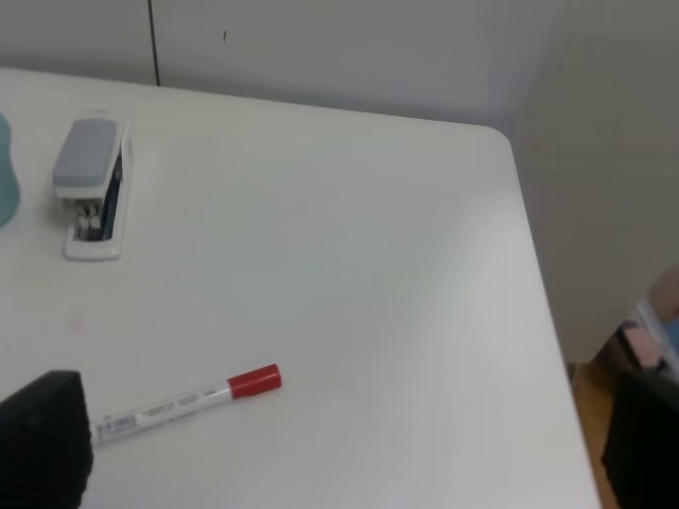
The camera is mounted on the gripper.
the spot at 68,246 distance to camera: 53.8cm
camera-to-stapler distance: 51.0cm
